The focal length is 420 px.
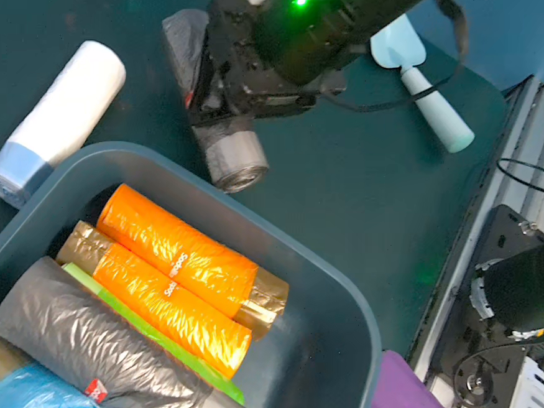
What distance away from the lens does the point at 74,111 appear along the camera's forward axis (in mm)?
312

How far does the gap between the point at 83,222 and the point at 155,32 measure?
0.230 meters

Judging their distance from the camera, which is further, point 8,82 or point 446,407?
point 446,407

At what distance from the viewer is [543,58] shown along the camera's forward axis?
61.5 cm

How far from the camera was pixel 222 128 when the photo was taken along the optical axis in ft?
1.113

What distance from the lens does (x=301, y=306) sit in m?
0.343

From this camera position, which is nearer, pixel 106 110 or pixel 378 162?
pixel 106 110

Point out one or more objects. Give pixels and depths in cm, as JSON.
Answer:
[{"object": "grey roll", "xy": [237, 159], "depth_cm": 33.5}, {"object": "pale blue trowel", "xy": [444, 122], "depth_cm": 51.2}]

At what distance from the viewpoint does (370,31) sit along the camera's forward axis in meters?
0.252

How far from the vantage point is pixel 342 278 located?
310 mm

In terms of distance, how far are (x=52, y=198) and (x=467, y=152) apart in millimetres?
457

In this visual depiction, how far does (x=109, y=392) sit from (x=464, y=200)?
16.70 inches

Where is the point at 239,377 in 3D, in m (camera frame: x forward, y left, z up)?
(0.319, 0.027, -0.127)

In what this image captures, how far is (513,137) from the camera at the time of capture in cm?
57.4

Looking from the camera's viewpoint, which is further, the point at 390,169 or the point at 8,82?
the point at 390,169

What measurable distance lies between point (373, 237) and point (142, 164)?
0.240m

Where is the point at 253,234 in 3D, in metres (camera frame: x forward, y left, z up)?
(0.310, 0.016, -0.022)

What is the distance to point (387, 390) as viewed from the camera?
0.353 metres
